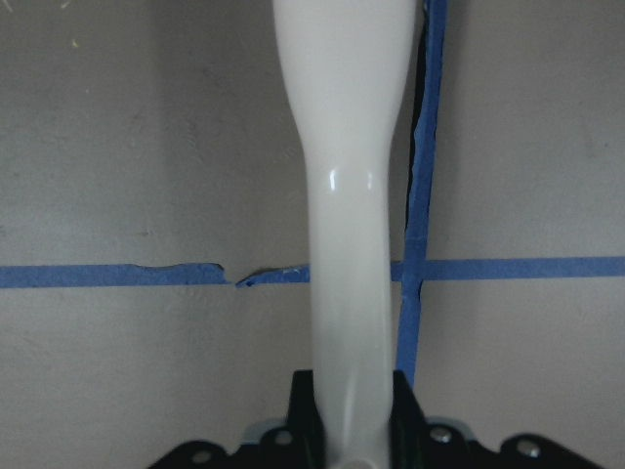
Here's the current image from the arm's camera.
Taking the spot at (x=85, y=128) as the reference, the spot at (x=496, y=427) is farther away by 6.0 cm.
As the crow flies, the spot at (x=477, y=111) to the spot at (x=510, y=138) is 1.9 cm.
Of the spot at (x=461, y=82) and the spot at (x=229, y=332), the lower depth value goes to the spot at (x=461, y=82).
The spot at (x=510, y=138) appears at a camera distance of 18.8 cm.
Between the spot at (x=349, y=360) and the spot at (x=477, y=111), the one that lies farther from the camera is the spot at (x=477, y=111).
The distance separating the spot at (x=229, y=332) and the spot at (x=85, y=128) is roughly 10.4 cm.
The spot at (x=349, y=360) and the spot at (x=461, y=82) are 12.0 cm apart.
